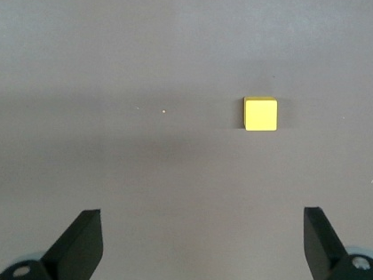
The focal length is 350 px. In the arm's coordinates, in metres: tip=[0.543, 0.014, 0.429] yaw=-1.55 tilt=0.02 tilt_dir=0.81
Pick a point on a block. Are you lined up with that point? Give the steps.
Block: at (261, 113)
Spot straight below the gripper: (221, 97)
Gap right in the picture: about 0.065 m
Gap up in the picture: about -0.020 m
Picture right, in the arm's axes = (cos(yaw), sin(yaw)) = (cos(-1.55), sin(-1.55)) = (0.021, -1.000)
Picture up, in the arm's axes = (-sin(yaw), cos(yaw)) = (1.000, 0.021)
Move = gap right * picture right + gap up * picture up = 0.065 * (0.021, -1.000) + (-0.020) * (1.000, 0.021) = (-0.019, -0.065) m
New position = tip + move = (0.543, 0.014) + (-0.019, -0.065) = (0.524, -0.051) m
Length of the move = sqrt((-0.019)^2 + (-0.065)^2) = 0.068 m
Lined up (within 0.02 m)? 0.068 >= 0.02, so no
